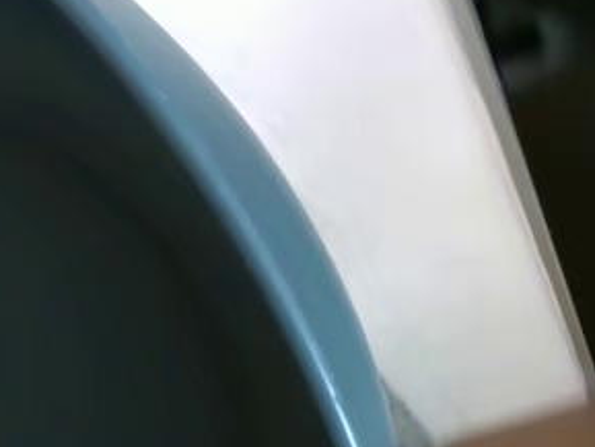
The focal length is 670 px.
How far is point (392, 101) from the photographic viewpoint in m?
0.66

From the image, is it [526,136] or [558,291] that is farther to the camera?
[558,291]

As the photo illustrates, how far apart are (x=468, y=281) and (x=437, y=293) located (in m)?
0.05

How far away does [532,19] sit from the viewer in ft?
2.07

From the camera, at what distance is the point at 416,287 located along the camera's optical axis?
0.90 m

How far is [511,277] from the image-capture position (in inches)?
35.29

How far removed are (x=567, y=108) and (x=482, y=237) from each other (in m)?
0.20

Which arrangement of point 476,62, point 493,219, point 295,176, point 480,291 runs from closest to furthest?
point 476,62 < point 295,176 < point 493,219 < point 480,291

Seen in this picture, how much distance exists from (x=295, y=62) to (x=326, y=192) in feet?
0.57

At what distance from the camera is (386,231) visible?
2.650 ft

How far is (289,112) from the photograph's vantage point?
665mm

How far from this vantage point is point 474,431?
1261 millimetres

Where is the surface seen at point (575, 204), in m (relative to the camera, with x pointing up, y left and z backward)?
(0.025, -0.357, -0.824)

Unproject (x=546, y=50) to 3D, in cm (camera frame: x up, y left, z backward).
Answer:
(17.4, -25.0, -65.7)

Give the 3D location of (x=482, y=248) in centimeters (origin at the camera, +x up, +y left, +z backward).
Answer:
(-3.2, -24.1, -84.5)

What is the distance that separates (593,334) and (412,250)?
44.6 centimetres

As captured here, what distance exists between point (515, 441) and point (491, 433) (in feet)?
0.17

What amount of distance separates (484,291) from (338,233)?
256mm

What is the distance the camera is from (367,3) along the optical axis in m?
0.58

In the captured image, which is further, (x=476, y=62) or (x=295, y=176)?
(x=295, y=176)

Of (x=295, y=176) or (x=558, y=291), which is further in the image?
(x=558, y=291)

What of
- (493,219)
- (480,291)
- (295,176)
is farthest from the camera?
(480,291)

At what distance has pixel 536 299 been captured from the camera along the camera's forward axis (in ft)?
3.10
